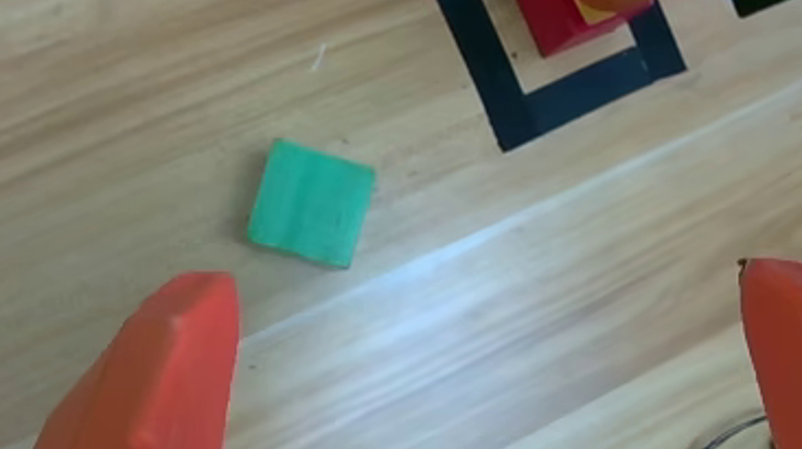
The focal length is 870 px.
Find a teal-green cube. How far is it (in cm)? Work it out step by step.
Position in the image: (316, 193)
Edge pixels: (259, 188), (362, 219)
Size in pixels = sqrt((362 - 259)^2 + (219 - 188)^2) = 108 px
Real size: about 4.0 cm
Distance from the camera = focal length * real size / size in pixels = 870 * 4.0 / 108 = 32.2 cm
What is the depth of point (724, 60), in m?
0.412
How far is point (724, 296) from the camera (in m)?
0.406
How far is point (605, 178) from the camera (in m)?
0.395
